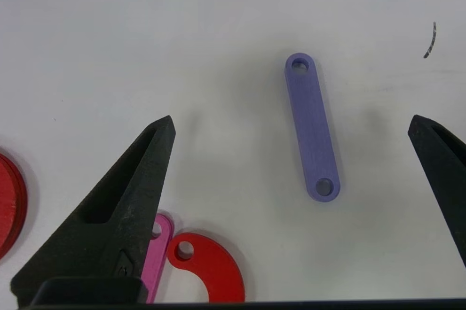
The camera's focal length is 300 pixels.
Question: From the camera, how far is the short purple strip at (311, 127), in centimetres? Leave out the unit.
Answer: 17.3

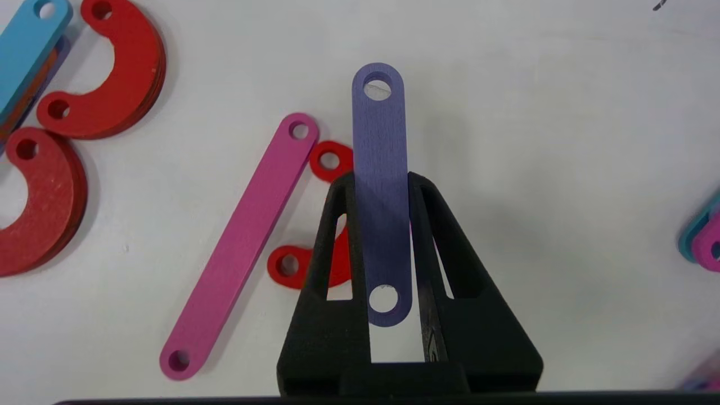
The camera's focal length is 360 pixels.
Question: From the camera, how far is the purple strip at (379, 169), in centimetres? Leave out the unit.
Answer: 12.0

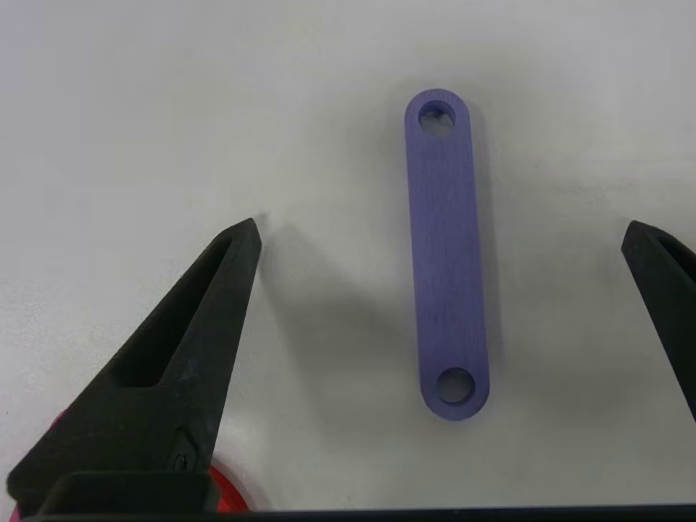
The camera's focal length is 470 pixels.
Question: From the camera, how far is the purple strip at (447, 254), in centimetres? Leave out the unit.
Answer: 12.4

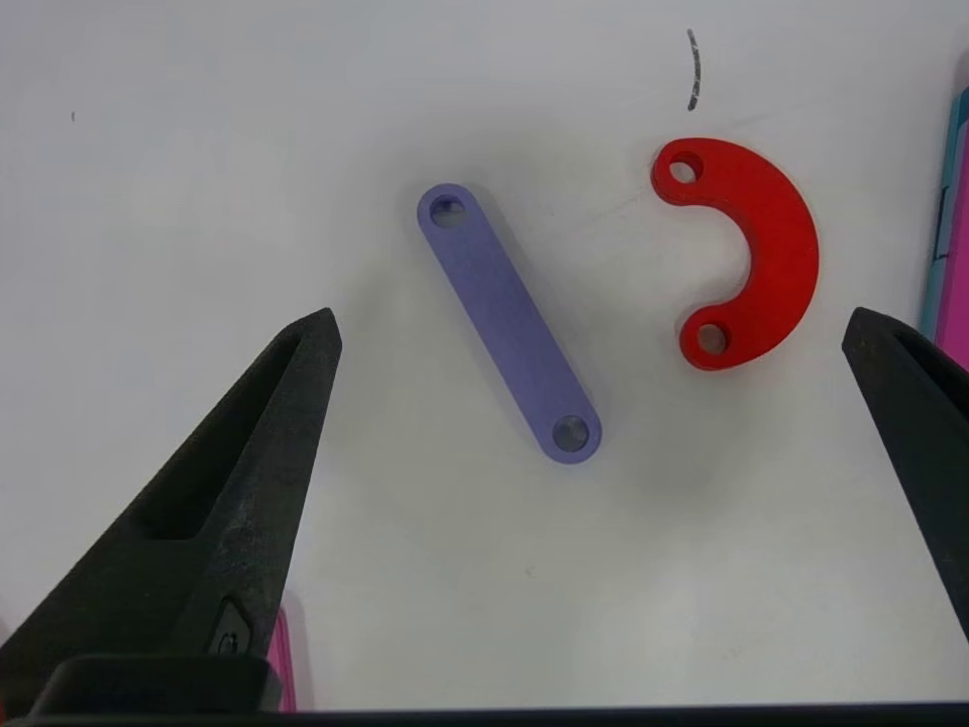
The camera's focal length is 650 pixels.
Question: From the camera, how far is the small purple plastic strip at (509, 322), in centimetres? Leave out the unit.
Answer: 18.3

